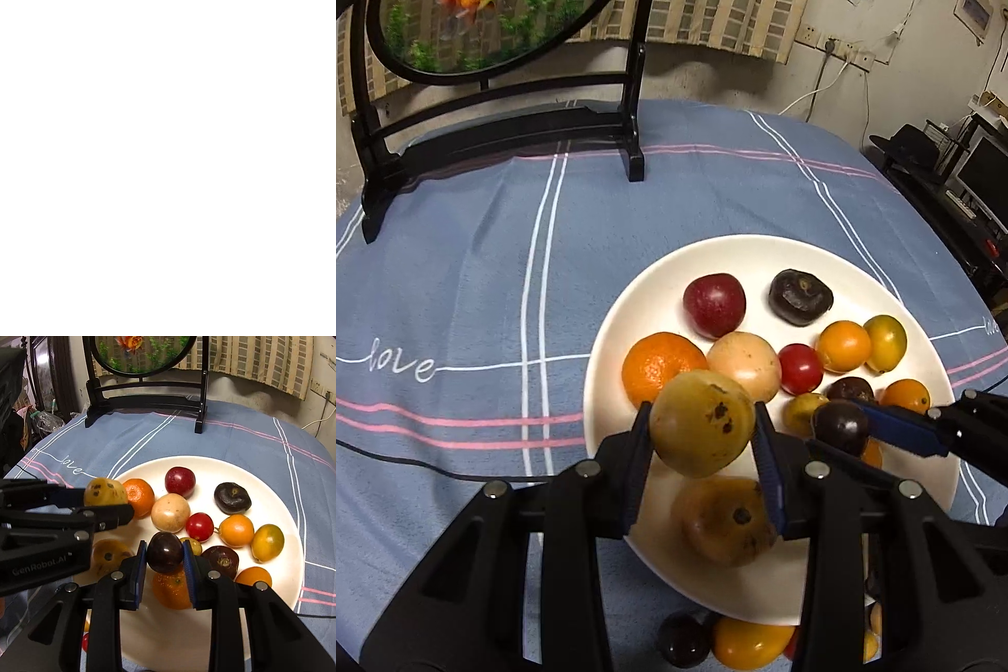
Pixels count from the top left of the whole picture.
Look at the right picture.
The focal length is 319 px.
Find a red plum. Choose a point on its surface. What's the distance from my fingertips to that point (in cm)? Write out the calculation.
Where the fingertips would meet: at (700, 411), depth: about 13.1 cm
Red plum: at (714, 305), depth: about 18.2 cm
Forward = object depth - fingertip depth = 18.2 - 13.1 = 5.1 cm
Right of the fingertips: about 0.8 cm
Down from the fingertips: about -4.8 cm
Distance = sqrt(forward^2 + right^2 + down^2) = sqrt(5.1^2 + 0.8^2 + (-4.8)^2) = 7.0 cm
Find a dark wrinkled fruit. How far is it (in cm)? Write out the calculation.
Position in the image: (800, 297)
Opposite edges: (773, 278), (822, 315)
Apparent span = sqrt((822 - 773)^2 + (315 - 278)^2) = 61 px
True span: about 4.3 cm
Distance from the camera = focal length * true span / apparent span = 319 * 4.3 / 61 = 22.5 cm
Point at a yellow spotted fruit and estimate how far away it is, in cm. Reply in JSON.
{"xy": [702, 424], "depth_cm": 9.1}
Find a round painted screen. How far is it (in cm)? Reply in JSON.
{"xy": [505, 125], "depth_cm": 25.6}
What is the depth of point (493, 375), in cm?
16.6
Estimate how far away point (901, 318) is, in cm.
22.4
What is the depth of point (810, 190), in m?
0.338
